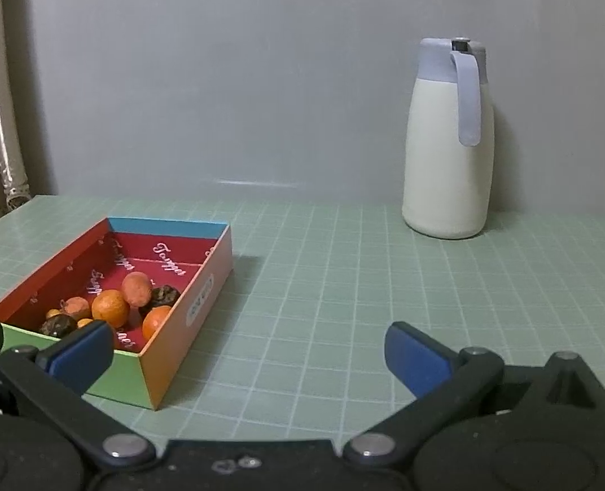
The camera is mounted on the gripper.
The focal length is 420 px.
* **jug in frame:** Y
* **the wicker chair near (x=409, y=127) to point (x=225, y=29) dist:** not in view
